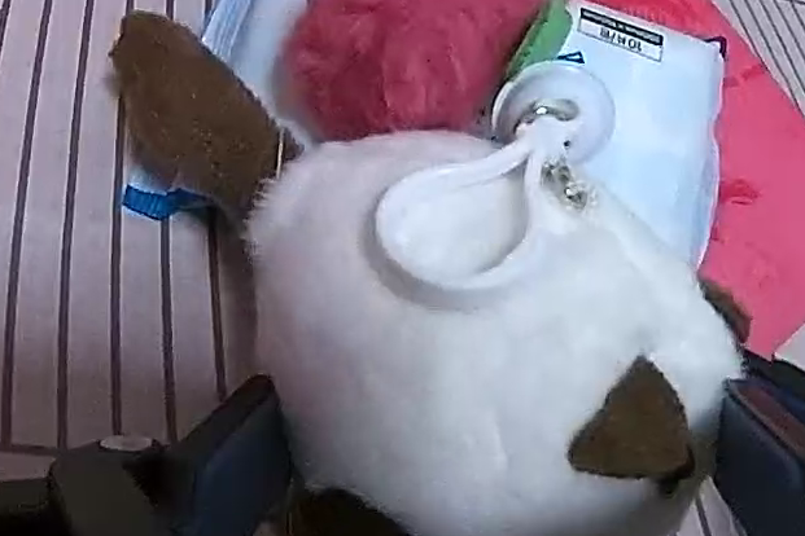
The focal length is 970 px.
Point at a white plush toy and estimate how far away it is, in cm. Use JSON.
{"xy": [484, 352], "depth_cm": 13.2}
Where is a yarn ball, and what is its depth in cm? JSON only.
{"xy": [405, 36], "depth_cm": 15.1}
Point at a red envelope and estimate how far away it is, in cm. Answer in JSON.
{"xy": [793, 229], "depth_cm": 24.0}
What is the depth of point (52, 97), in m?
0.196
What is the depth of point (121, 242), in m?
0.184
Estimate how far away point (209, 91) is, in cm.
17.6
